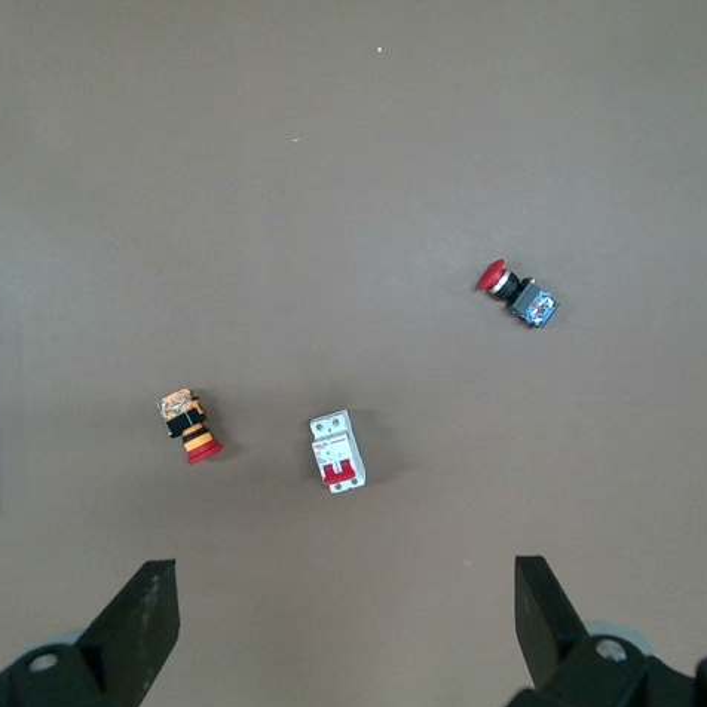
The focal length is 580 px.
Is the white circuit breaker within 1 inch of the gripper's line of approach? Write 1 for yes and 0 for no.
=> 0
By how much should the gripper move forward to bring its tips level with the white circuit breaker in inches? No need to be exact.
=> Roughly 16 inches.
